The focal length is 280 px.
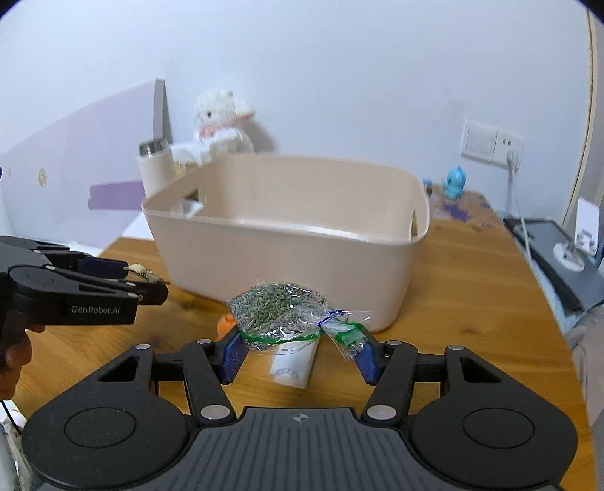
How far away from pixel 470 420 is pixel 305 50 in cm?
69.9

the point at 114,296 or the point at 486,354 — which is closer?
the point at 114,296

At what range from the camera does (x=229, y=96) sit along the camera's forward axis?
1.785 feet

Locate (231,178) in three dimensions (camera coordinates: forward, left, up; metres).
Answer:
(0.414, 0.107, 0.134)

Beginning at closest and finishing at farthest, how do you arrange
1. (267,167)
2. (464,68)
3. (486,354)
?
(486,354), (267,167), (464,68)

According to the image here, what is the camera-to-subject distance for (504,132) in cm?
49.1

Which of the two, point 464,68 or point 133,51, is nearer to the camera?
point 464,68

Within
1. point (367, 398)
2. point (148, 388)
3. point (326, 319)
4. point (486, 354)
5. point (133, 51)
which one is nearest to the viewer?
point (148, 388)

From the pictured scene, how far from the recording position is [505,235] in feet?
1.43

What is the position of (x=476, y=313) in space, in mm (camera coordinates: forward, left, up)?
(289, -211, -58)

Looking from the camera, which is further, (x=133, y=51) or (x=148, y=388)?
(x=133, y=51)

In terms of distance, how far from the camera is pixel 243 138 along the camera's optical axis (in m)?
0.59

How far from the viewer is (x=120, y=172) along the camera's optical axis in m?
0.70

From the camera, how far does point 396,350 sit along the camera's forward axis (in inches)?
3.62

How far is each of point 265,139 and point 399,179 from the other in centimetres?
44.5

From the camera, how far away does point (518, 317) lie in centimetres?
27.5

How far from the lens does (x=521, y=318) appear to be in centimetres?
27.2

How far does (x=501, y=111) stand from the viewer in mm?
467

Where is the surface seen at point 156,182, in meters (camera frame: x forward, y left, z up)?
(0.428, 0.250, 0.142)

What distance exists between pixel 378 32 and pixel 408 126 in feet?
0.78

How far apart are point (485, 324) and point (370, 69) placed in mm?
560

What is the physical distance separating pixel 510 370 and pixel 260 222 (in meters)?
0.41

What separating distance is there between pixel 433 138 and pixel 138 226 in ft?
2.19
